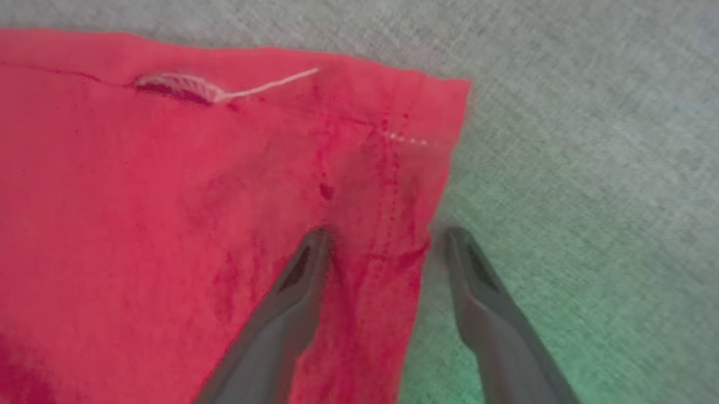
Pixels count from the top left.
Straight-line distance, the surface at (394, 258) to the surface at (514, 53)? 63 millimetres
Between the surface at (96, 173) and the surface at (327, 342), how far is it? 76 millimetres
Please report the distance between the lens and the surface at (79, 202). 101 millimetres
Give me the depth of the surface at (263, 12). 97 millimetres
